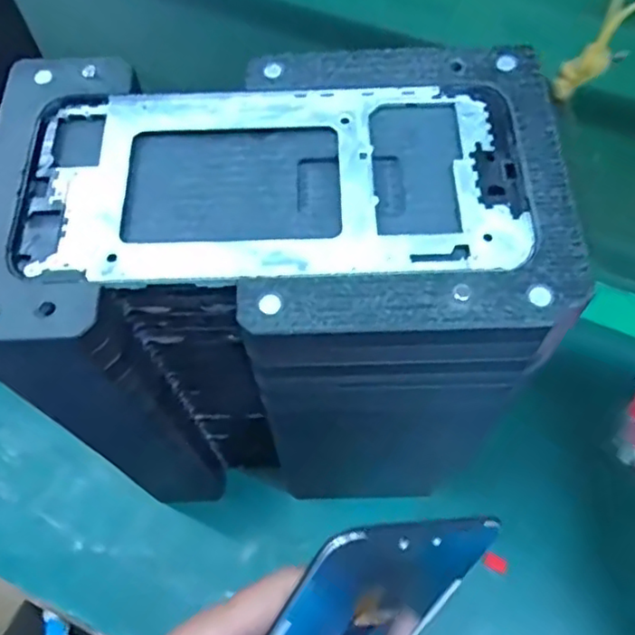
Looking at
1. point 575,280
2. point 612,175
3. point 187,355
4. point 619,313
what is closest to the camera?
point 575,280

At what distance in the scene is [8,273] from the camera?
18.6 cm

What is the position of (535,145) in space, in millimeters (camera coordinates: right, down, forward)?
(71, -56, 206)

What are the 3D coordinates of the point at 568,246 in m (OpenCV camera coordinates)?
(0.075, -0.021, 0.188)

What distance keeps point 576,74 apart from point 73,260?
193 mm

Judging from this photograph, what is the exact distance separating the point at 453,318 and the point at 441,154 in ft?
0.213

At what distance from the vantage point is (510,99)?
216 mm

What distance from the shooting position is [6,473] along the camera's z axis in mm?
411

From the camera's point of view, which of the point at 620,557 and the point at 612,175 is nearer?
the point at 620,557

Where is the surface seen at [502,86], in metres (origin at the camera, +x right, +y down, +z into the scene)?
(0.064, -0.080, 0.219)

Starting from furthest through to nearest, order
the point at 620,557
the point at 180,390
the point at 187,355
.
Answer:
the point at 620,557 → the point at 180,390 → the point at 187,355

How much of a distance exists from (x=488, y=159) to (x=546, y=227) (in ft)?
0.105

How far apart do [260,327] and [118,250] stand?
0.174 feet

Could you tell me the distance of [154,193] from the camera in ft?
0.678

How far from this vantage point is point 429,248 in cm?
19.2

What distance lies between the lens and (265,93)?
0.722 ft

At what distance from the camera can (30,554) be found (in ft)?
1.271

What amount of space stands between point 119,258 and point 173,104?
0.207 ft

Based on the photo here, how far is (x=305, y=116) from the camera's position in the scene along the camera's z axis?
8.56 inches

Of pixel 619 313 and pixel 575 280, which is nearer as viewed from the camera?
pixel 575 280

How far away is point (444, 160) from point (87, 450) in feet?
1.043

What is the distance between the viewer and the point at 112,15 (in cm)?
62.4

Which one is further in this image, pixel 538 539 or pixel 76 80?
pixel 538 539
